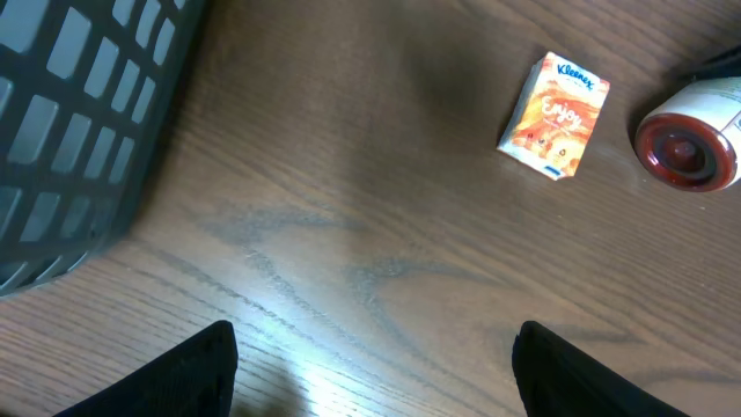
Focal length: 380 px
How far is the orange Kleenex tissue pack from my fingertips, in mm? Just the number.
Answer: 209
